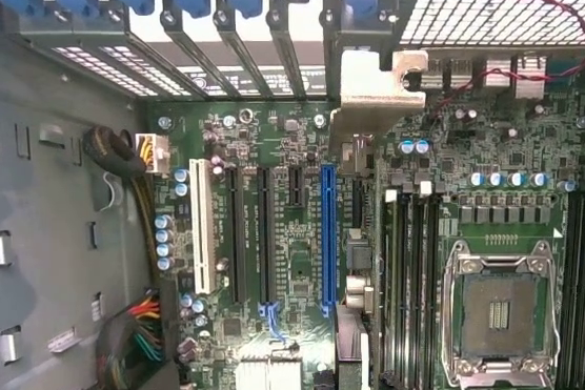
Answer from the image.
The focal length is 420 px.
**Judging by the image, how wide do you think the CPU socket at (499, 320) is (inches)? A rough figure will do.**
approx. 3in

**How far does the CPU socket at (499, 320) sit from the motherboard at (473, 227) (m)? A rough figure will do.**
approx. 0.07m

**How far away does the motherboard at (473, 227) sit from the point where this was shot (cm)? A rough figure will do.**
approx. 28cm

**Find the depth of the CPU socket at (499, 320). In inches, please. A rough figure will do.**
approx. 11in

